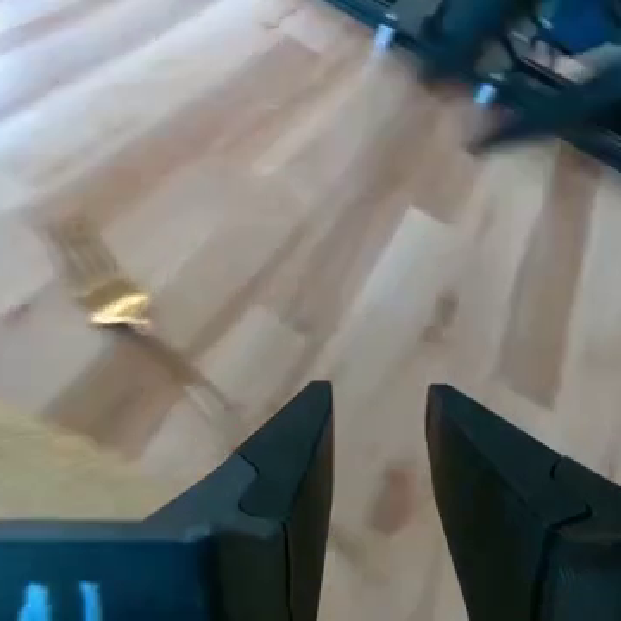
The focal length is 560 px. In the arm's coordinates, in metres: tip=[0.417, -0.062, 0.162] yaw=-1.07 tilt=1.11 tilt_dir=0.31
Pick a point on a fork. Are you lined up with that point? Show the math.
Fork: pixel (111, 295)
Where the gripper would land if it went straight down: (218, 611)
Error right in the picture ≈ -0.076 m
Error up in the picture ≈ 0.138 m
Picture right, in the arm's axes = (cos(yaw), sin(yaw)) = (cos(-1.07), sin(-1.07)) = (0.480, -0.877)
Picture up, in the arm's axes = (-sin(yaw), cos(yaw)) = (0.877, 0.480)
Move = error right · picture right + error up · picture up = -0.076 · (0.480, -0.877) + 0.138 · (0.877, 0.480) = (0.085, 0.133) m
New position = tip + move = (0.417, -0.062) + (0.085, 0.133) = (0.502, 0.071) m
Distance to move = √(0.085² + 0.133²) = 0.158 m
Lined up (within 0.02 m)? 0.158 ≥ 0.02, so no
